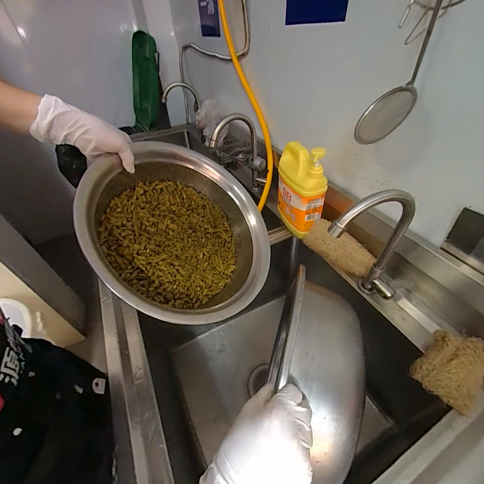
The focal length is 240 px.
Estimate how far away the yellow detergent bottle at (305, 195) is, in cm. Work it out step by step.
Opposite edges: (301, 144), (298, 238)
Physical size ≈ 23.3 cm
Apparent size = √((301 − 298)² + (238 − 144)²) = 94 px
Distance = focal length × physical size ÷ apparent size = 240 × 23.3 ÷ 94 = 59.5 cm
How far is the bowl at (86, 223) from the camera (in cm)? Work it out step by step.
Opposite edges: (74, 232), (267, 232)
Physical size ≈ 36.9 cm
Apparent size = 267 − 74 = 193 px
Distance = focal length × physical size ÷ apparent size = 240 × 36.9 ÷ 193 = 45.9 cm
